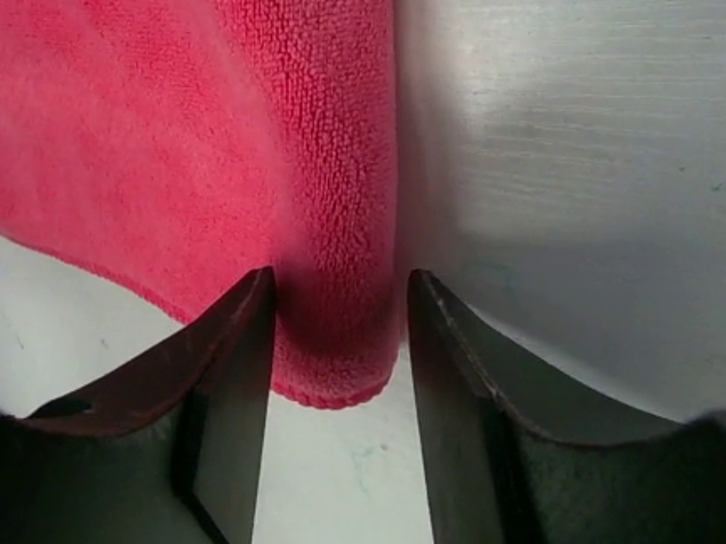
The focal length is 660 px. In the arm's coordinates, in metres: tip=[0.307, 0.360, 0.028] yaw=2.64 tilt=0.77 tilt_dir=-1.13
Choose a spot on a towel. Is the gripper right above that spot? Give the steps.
Towel: at (94, 15)
Going straight down, the gripper lands at: (340, 286)
Error right in the image ≈ -0.077 m
Error up in the image ≈ 0.051 m
Image right, in the arm's axes = (cos(yaw), sin(yaw)) = (cos(2.64), sin(2.64)) = (-0.877, 0.481)
Image up, in the arm's axes = (-sin(yaw), cos(yaw)) = (-0.481, -0.877)
Move = error right × image right + error up × image up = -0.077 × (-0.877, 0.481) + 0.051 × (-0.481, -0.877) = (0.043, -0.082) m
New position = tip + move = (0.307, 0.360) + (0.043, -0.082) = (0.350, 0.278) m
Distance to move = √(0.043² + (-0.082)²) = 0.093 m
Lined up (within 0.02 m)? 0.093 ≥ 0.02, so no
